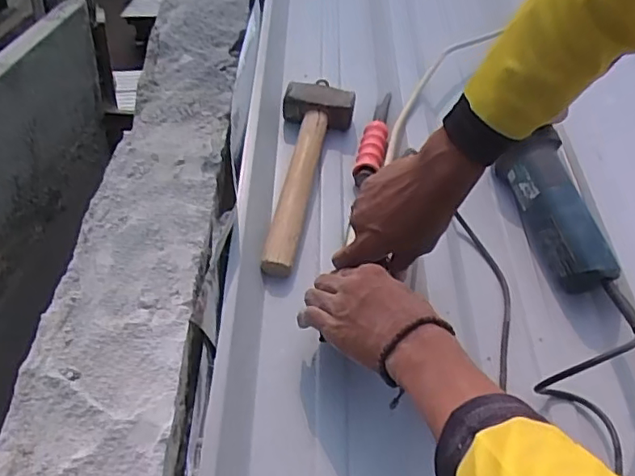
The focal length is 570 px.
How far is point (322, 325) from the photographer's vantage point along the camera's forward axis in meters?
0.474

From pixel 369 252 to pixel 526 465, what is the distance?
259 mm

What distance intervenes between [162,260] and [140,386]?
11.4cm

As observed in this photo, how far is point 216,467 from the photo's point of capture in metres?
0.444

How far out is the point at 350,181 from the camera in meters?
0.700

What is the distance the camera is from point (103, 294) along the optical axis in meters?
0.467

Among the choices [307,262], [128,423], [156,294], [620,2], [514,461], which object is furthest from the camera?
[307,262]

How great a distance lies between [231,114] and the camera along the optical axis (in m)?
0.657

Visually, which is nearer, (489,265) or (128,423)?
(128,423)

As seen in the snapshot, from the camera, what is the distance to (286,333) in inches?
21.72

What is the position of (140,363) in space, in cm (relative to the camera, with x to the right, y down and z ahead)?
(-13.5, 9.6, 43.3)

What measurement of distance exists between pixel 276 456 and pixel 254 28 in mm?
569

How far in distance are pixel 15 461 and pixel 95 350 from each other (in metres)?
0.090

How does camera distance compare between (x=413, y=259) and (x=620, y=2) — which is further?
(x=413, y=259)

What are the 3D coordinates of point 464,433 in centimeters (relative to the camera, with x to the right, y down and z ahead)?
(8.0, 10.7, 30.9)

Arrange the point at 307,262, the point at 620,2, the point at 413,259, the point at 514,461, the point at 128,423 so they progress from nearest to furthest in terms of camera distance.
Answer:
the point at 514,461 → the point at 620,2 → the point at 128,423 → the point at 413,259 → the point at 307,262

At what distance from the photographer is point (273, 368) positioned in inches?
20.56

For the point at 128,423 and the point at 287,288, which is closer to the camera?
the point at 128,423

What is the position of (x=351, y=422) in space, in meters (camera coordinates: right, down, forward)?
(0.029, 0.155, 0.475)

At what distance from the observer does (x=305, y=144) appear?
67.3cm

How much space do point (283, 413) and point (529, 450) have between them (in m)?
0.262

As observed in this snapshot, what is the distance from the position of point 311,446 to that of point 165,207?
253 mm

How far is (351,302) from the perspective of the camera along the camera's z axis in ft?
1.504
